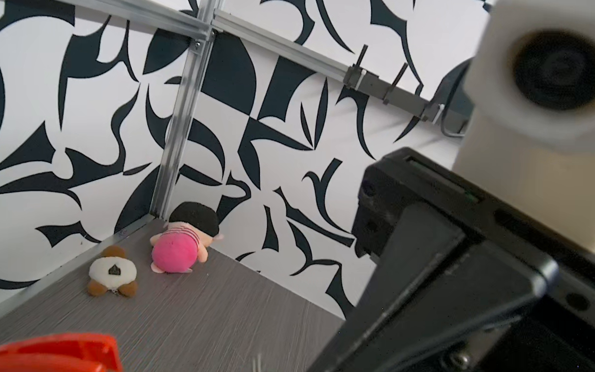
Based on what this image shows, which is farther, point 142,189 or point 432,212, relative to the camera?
point 142,189

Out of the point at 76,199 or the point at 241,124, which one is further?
the point at 241,124

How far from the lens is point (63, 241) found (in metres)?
0.531

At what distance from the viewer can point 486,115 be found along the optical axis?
0.325 feet

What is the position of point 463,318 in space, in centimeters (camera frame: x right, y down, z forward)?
(4.7, 3.6, 9.9)

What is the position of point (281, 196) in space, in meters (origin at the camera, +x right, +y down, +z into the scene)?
(-0.042, 0.025, 0.786)

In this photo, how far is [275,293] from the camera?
73.0 cm

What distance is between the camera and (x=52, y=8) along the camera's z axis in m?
0.372

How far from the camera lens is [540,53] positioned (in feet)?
0.279

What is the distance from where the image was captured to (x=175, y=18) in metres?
0.574

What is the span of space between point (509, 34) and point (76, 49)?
50.9 centimetres

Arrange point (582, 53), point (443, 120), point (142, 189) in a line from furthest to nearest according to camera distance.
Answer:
point (142, 189) → point (443, 120) → point (582, 53)

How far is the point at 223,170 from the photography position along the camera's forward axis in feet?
2.602

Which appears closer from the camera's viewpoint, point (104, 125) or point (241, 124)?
point (104, 125)

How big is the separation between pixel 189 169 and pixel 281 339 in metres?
0.439

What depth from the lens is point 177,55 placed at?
0.677 metres

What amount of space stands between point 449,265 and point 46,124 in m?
0.511

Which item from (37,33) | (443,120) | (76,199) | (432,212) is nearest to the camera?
(432,212)

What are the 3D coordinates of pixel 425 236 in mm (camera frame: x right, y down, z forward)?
(42, 16, 116)

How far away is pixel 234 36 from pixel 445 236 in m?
0.703

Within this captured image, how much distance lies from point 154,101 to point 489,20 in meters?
0.676

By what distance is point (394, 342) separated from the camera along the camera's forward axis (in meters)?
0.099

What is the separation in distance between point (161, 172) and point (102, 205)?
198 mm
